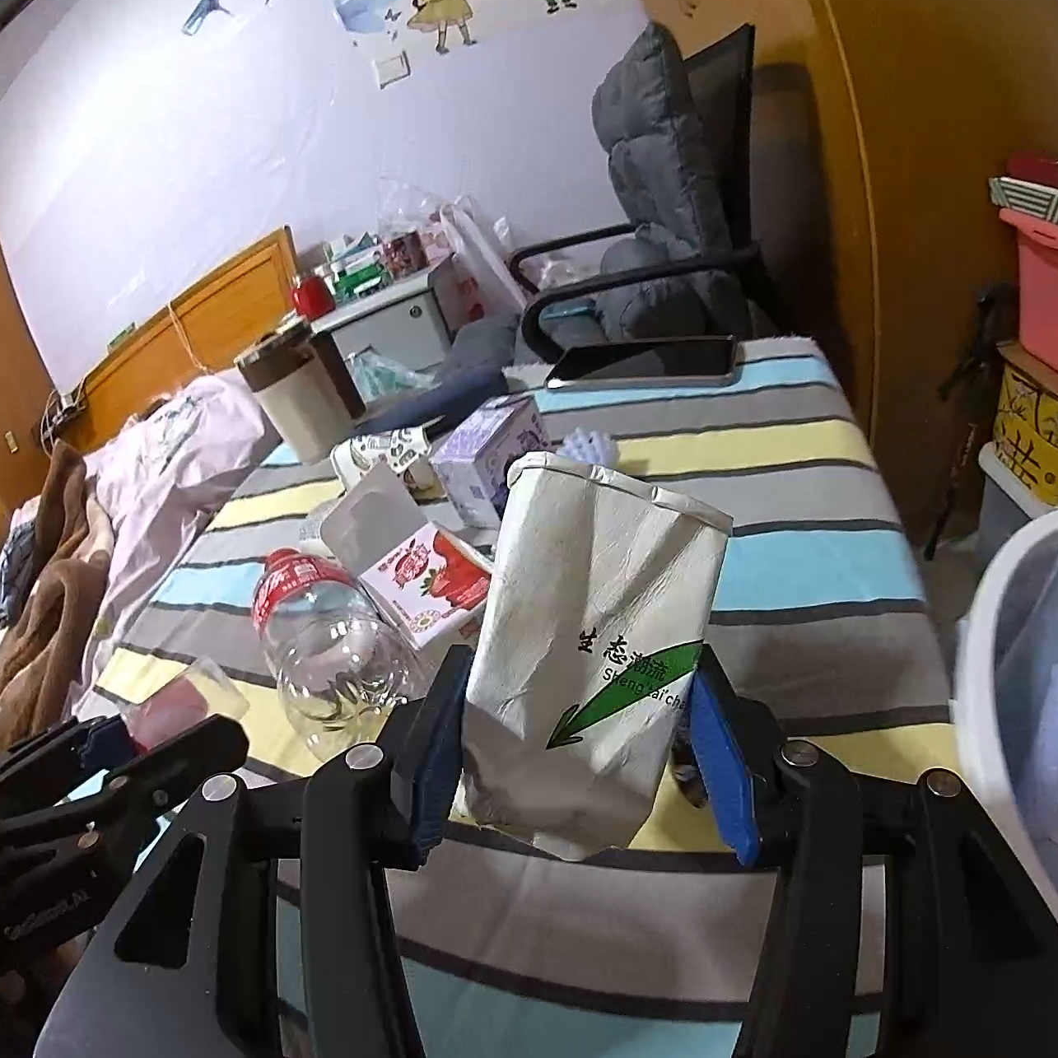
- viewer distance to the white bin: 6 inches
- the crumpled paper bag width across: 2 inches
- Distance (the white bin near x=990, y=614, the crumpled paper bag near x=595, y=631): 7 inches
